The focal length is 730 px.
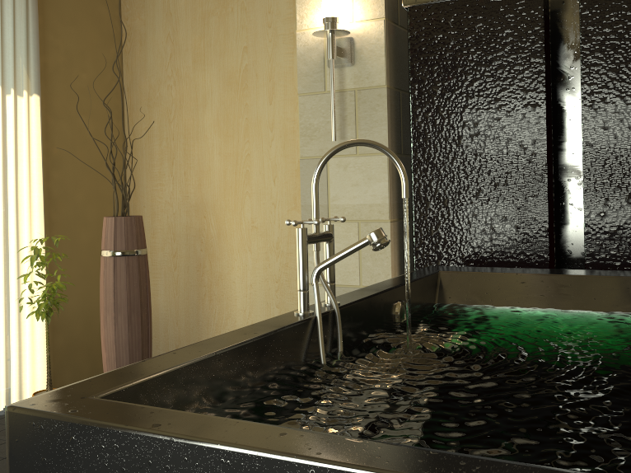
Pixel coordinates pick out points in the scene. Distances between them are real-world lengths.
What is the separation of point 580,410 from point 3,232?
304 cm

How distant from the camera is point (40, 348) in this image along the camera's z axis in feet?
12.6

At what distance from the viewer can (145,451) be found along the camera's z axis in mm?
1012

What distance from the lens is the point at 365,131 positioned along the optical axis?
340cm

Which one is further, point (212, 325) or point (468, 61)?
point (212, 325)

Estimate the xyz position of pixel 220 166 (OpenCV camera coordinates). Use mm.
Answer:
(-546, -400, 4160)

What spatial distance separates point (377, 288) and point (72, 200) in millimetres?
2358

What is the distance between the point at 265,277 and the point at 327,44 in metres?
1.38

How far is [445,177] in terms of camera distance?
3.26 meters

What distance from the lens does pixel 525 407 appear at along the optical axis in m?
1.48

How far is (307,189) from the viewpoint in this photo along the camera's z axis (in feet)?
11.7

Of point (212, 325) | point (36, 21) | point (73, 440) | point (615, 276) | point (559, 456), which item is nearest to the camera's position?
point (73, 440)

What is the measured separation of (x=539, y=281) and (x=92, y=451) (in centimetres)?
197

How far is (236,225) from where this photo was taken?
4139mm

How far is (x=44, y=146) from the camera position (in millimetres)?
3892

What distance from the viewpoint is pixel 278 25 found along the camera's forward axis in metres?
3.93

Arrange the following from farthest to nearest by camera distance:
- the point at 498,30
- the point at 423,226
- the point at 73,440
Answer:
1. the point at 423,226
2. the point at 498,30
3. the point at 73,440

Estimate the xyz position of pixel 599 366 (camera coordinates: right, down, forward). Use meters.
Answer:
(0.67, 0.31, 1.77)

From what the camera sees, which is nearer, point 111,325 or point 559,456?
point 559,456

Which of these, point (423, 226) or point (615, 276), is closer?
point (615, 276)

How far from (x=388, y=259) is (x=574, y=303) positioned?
993mm

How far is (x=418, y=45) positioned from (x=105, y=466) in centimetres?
263

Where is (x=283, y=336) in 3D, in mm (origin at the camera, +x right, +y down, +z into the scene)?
(-76, 237, 1745)
